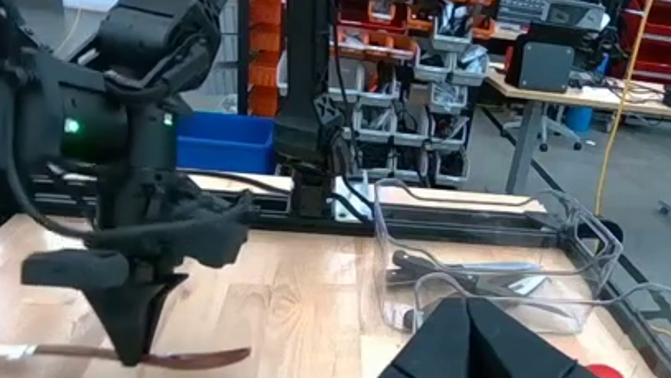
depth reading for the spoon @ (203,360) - 48.0cm
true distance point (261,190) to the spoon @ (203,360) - 34.4cm
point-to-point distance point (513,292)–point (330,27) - 36.9cm
